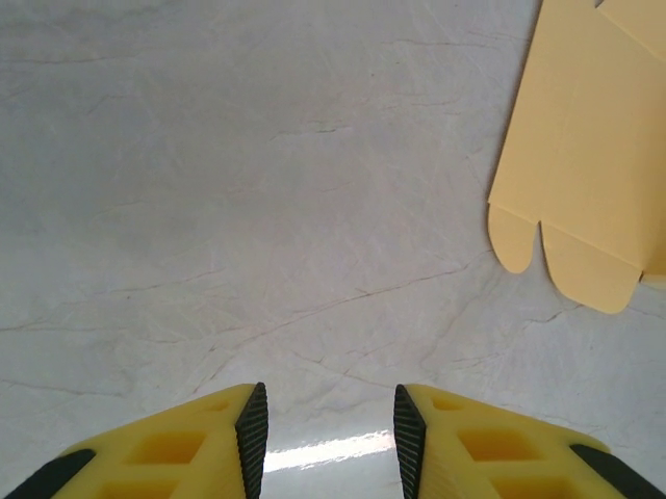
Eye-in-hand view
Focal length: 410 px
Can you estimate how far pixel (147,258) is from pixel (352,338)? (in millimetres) That's roughly 99 mm.
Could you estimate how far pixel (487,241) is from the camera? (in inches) Somewhere near 8.9 in.
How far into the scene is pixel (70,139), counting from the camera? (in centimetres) 15.3 cm, roughly.
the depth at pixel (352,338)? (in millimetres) Pixel (352,338) sits about 197 mm away.
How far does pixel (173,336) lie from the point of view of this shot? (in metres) 0.168 m or so.
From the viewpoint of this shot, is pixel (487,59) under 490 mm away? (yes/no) Yes.
